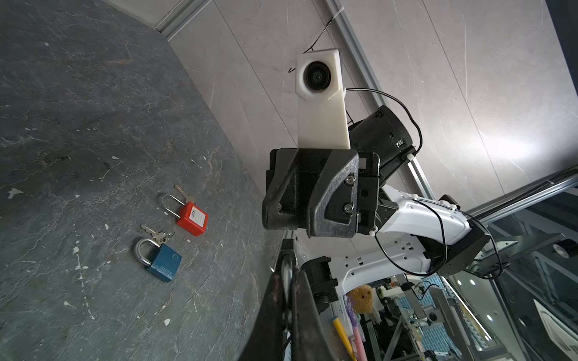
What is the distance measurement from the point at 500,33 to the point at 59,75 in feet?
3.225

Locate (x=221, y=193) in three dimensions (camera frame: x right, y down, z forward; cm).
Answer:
(-16.4, 5.1, 49.0)

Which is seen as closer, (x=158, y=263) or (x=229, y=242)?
(x=158, y=263)

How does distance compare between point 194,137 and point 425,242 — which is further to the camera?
point 194,137

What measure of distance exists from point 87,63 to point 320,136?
0.418 metres

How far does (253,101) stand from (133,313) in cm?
59.9

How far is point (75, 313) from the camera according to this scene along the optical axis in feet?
0.624

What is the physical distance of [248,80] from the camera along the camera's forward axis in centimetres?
68.0

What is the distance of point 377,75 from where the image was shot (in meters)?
0.623

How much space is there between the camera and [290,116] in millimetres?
689

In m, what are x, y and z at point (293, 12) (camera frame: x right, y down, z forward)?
(0.014, -0.452, 0.615)

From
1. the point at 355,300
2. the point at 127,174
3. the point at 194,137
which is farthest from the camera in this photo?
the point at 355,300

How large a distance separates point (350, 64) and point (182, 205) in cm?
59.1

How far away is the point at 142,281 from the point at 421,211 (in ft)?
1.332

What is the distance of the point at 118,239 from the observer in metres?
0.252

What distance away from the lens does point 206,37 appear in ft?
2.177

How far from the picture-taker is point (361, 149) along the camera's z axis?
0.770 ft

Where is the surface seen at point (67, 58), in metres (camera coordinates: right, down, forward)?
(-0.337, -0.160, 0.307)

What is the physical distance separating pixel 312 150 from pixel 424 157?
0.647m

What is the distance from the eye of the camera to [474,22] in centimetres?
56.4

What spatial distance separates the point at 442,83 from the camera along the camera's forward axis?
0.608 meters

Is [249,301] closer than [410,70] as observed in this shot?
Yes

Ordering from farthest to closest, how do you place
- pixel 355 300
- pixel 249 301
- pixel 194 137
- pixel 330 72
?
pixel 355 300
pixel 194 137
pixel 249 301
pixel 330 72
